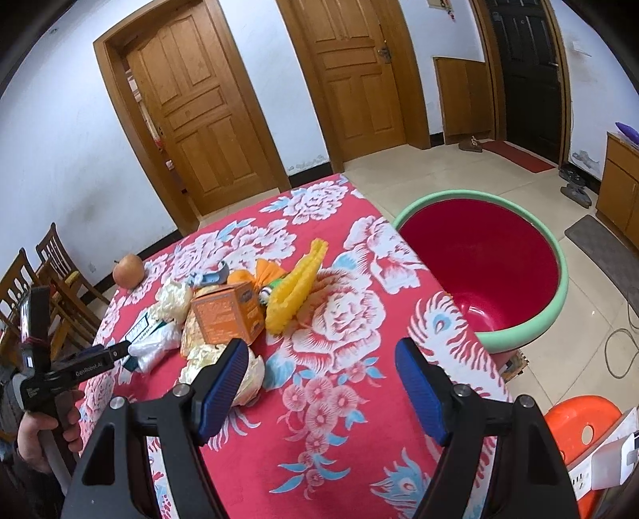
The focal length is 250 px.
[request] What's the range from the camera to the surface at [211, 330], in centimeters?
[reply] around 18.6 cm
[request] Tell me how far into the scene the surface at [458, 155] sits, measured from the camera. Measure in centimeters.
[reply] around 164.0 cm
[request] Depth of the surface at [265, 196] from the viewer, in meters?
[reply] around 1.903 m
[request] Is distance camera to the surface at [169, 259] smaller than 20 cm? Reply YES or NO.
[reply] NO
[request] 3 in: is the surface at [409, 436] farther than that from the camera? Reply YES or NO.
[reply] YES
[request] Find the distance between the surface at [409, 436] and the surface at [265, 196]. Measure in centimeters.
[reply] around 199.9 cm
